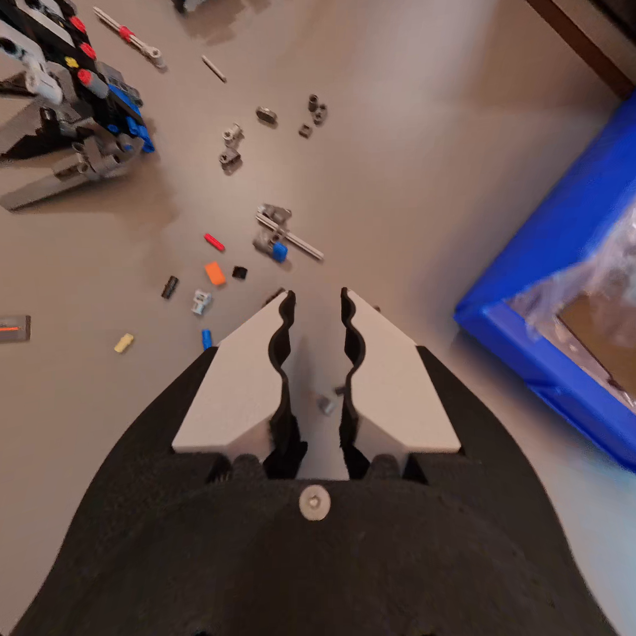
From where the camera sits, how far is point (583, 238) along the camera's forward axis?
10.3cm

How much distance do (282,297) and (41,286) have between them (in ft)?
0.591

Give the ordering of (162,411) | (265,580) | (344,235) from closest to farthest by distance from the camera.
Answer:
(265,580) → (162,411) → (344,235)

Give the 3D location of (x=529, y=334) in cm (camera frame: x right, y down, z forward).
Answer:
(11.3, 0.9, 14.2)

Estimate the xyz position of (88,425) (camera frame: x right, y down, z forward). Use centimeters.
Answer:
(-14.8, 6.9, 17.3)

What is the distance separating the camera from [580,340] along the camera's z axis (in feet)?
0.556

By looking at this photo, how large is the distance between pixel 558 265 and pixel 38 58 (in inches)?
8.82

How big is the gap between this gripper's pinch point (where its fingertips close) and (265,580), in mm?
125

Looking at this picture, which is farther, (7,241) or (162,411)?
(7,241)

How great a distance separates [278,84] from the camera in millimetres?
207

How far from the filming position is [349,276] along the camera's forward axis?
0.641ft

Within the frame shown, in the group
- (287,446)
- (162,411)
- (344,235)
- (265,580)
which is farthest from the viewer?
(344,235)

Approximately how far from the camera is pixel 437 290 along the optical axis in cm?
19.8

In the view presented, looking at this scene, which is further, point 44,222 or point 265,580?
point 44,222

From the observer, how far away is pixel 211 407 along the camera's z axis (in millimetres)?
72

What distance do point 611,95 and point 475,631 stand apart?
14.72 inches

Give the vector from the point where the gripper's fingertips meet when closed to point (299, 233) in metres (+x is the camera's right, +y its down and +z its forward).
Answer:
(-0.014, -0.048, 0.044)

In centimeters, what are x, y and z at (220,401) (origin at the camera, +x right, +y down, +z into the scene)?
(-2.7, 2.3, 7.3)

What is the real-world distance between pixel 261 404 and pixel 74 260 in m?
0.199

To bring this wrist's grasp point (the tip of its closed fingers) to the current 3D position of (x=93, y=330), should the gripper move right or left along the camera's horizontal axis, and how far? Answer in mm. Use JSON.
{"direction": "left", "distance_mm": 151}

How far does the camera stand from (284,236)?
7.42 inches

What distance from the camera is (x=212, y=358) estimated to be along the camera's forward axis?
0.288ft

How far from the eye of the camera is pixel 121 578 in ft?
0.133

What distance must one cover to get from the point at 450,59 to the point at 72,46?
257 millimetres

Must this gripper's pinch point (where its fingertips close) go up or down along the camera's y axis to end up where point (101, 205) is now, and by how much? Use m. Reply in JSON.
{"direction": "up", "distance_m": 0.065}

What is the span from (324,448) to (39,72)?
23.2cm

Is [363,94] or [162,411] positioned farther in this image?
[363,94]
